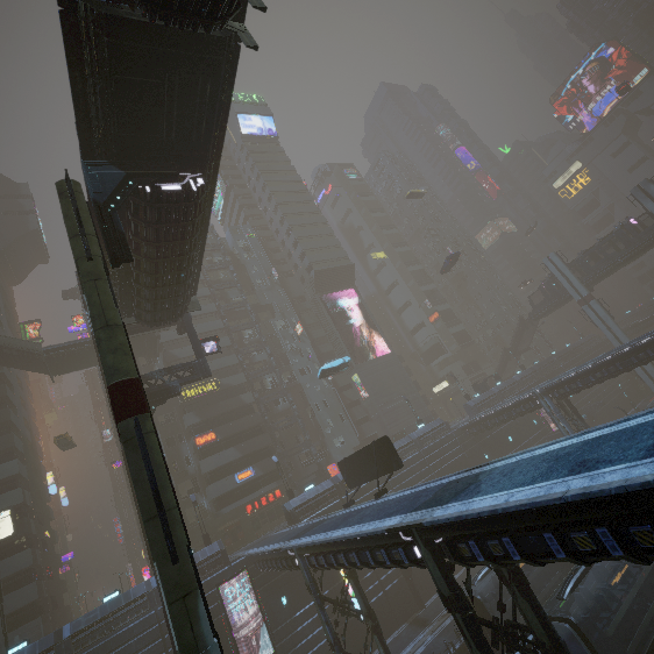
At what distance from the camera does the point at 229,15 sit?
1101 cm

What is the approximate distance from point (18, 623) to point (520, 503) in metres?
48.7

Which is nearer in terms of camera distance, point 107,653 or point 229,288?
point 107,653

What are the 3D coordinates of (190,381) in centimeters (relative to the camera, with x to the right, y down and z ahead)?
(-1023, 398, 2814)

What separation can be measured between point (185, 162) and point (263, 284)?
49.3 m

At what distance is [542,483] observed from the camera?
9.04 m

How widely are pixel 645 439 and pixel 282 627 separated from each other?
34.7 meters

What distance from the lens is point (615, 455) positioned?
8254mm

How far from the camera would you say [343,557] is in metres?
18.1

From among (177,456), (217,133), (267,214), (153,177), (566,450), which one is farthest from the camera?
(267,214)

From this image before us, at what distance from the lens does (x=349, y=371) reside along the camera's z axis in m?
63.7

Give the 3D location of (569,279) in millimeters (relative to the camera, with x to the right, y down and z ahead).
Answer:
(36670, -7238, 55779)

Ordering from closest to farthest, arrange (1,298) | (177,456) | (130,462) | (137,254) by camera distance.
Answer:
1. (130,462)
2. (137,254)
3. (177,456)
4. (1,298)

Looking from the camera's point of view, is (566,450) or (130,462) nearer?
(130,462)

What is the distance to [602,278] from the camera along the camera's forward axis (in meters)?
54.8

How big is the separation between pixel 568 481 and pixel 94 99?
18.7 m

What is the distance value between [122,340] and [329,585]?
34.3 m

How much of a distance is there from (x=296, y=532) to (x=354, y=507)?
276 inches

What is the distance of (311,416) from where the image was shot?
58.9 metres

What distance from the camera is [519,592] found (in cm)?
1333

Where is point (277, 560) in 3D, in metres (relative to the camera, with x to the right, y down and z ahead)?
(-3.57, 16.79, 27.75)

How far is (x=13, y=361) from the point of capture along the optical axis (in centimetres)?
4121
